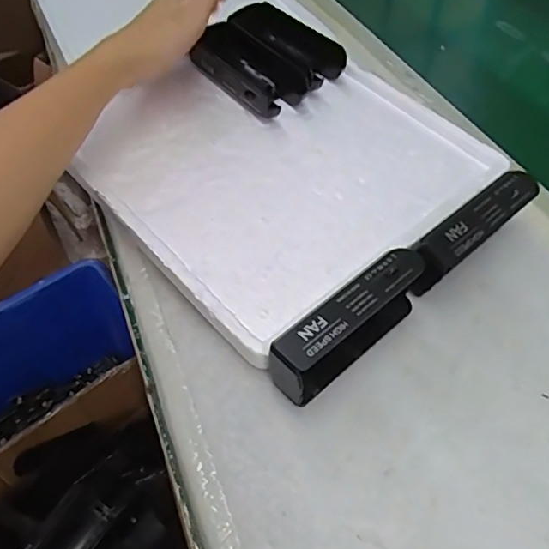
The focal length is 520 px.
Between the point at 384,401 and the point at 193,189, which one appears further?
the point at 193,189

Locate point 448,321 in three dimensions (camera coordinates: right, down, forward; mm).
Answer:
(110, 30, 331)

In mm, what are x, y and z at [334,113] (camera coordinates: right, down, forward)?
(48, -131, 428)

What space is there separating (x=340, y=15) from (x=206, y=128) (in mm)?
279

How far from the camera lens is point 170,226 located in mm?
353

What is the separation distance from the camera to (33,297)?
33.43 inches

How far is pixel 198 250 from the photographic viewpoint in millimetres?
344

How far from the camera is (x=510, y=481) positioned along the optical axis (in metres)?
0.267

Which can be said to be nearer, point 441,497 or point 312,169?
point 441,497

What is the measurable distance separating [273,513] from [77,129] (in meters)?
0.261

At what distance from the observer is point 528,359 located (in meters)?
0.315

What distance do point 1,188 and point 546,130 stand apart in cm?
46.0

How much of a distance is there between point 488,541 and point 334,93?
1.121 feet

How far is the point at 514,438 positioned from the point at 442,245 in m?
0.115

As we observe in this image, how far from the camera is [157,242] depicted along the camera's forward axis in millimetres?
339

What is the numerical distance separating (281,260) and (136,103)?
0.192m

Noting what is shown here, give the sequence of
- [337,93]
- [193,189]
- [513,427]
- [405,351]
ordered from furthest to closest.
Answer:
[337,93], [193,189], [405,351], [513,427]

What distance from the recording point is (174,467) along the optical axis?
0.280 metres

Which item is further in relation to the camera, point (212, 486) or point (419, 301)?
point (419, 301)

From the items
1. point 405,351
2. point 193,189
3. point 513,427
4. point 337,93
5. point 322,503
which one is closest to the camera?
point 322,503

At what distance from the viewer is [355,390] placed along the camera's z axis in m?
0.299

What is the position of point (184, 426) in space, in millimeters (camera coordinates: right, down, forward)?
(-51, 86, 288)

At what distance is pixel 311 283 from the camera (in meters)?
0.332
